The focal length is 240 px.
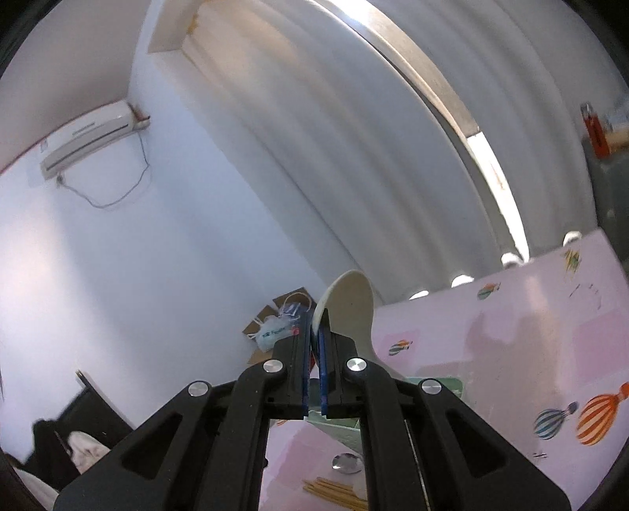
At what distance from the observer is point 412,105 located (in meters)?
0.751

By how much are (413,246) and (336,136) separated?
64.5 cm

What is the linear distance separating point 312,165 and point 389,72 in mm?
605

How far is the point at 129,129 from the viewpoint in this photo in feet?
4.202

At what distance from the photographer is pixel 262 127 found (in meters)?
1.158

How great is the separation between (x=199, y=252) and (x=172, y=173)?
0.610 meters

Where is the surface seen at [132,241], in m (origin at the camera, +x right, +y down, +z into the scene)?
(-1.109, -0.114, 1.197)

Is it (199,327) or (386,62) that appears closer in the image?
(386,62)

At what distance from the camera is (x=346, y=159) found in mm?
1053

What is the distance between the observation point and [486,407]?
0.205 m

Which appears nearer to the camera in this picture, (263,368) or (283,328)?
(263,368)

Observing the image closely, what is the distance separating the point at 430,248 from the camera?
1073mm

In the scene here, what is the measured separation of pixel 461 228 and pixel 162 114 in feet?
6.330

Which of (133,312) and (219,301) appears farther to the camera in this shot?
(219,301)

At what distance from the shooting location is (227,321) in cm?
142.3

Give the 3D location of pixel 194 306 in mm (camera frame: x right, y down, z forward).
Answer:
(-713, 287, 1331)

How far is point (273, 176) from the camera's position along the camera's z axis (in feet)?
3.997

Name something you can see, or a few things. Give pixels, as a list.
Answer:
- white ladle (350, 310)
